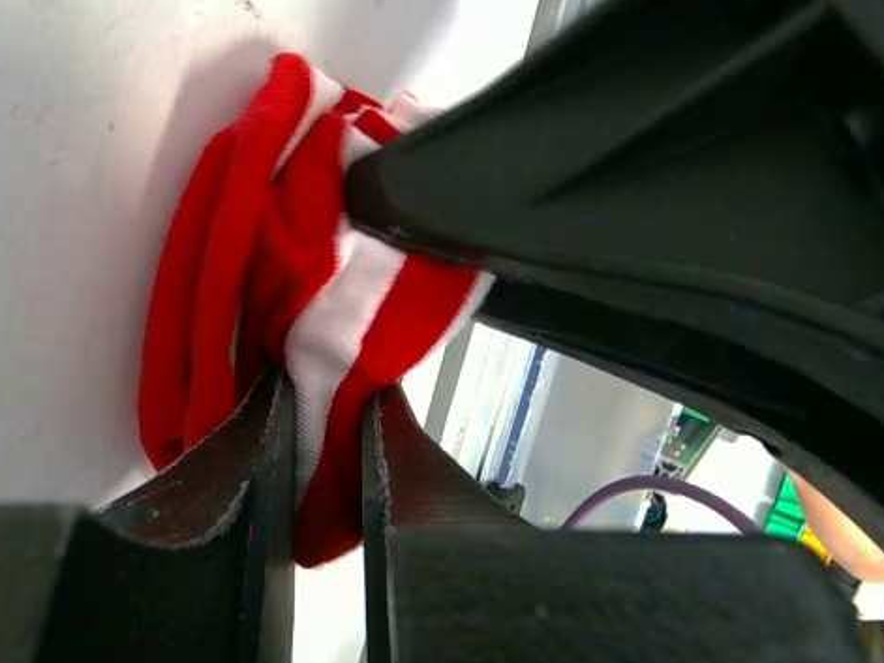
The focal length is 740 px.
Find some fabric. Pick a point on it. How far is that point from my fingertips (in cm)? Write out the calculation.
Where the fingertips would meet: pixel (337, 377), depth ≈ 14.9 cm
Fabric: pixel (267, 277), depth ≈ 12.6 cm
Ahead = object depth - fingertip depth = 12.6 - 14.9 = -2.3 cm
Right of the fingertips ≈ -1.1 cm
Down from the fingertips ≈ -2.0 cm
Distance = sqrt(ahead^2 + right^2 + down^2) = sqrt((-2.3)^2 + (-1.1)^2 + (-2.0)^2) = 3.2 cm
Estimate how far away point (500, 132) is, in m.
0.128
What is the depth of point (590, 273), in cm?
11.0
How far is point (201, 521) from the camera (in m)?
0.071
